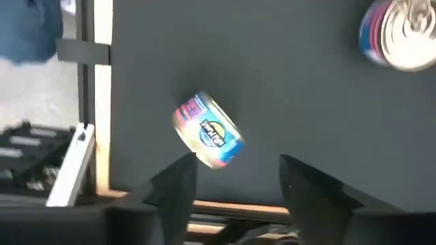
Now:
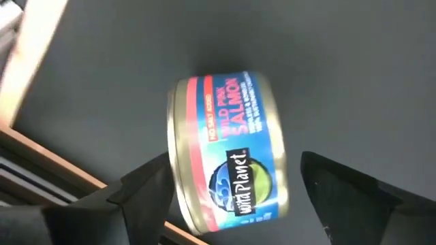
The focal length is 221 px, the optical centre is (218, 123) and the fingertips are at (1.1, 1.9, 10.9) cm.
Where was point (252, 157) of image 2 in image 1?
[209, 121]
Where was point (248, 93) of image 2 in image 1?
[198, 100]
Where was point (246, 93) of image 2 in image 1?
[197, 101]
